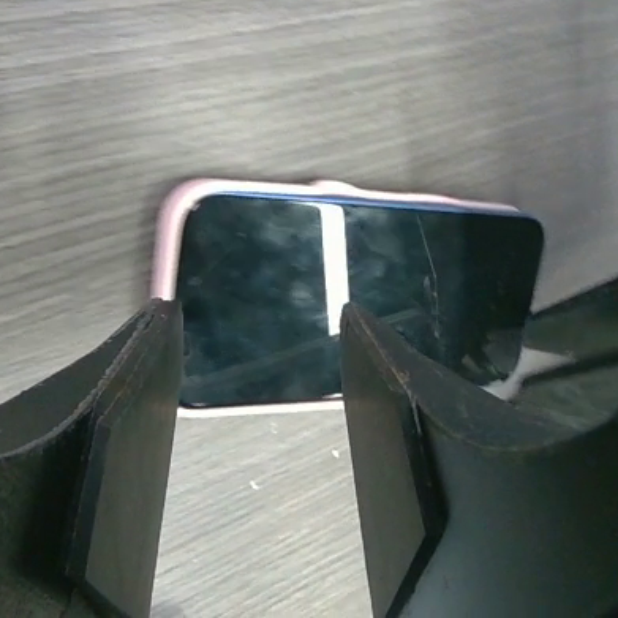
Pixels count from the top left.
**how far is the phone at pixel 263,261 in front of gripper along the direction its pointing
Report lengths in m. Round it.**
Looks like 0.04m.

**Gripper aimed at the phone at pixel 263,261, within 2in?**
Yes.

